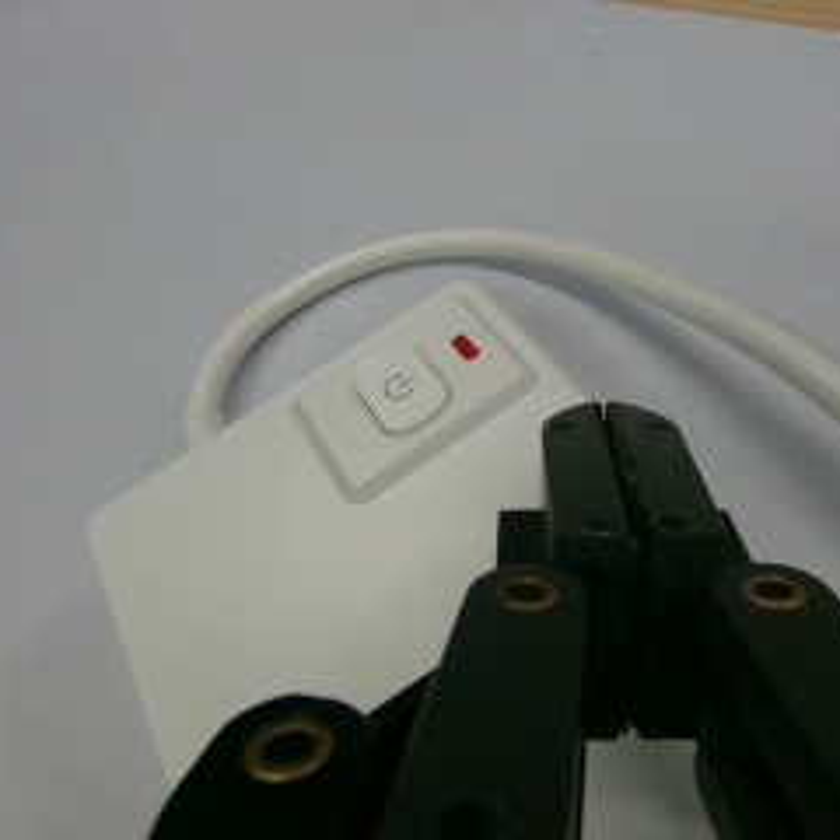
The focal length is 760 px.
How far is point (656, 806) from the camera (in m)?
0.089
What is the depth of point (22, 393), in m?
0.192
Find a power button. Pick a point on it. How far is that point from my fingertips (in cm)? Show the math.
Where the fingertips would meet: pixel (597, 463), depth ~ 11.2 cm
Power button: pixel (400, 390), depth ~ 13.3 cm
Forward = object depth - fingertip depth = 13.3 - 11.2 = 2.1 cm
Right of the fingertips ~ -3.3 cm
Down from the fingertips ~ -1.2 cm
Straight-line distance = sqrt(forward**2 + right**2 + down**2) = sqrt(2.1**2 + (-3.3)**2 + (-1.2)**2) = 4.1 cm
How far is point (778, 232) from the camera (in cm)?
17.5
